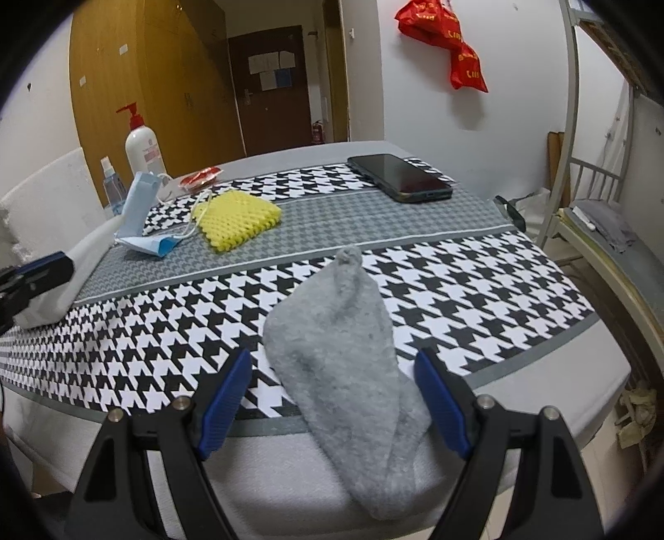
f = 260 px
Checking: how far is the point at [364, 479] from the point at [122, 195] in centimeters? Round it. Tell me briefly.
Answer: 56 centimetres or so.
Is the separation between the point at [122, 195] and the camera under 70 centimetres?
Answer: Yes.
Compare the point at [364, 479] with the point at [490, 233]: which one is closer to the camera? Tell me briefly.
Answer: Going with the point at [364, 479].
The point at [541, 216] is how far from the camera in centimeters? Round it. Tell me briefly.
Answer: 135 centimetres.
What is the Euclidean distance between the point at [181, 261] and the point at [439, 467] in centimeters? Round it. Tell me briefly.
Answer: approx 25 centimetres
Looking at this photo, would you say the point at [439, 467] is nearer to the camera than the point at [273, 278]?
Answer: Yes.
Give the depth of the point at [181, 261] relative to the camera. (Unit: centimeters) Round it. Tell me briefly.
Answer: Roughly 21 centimetres from the viewpoint.
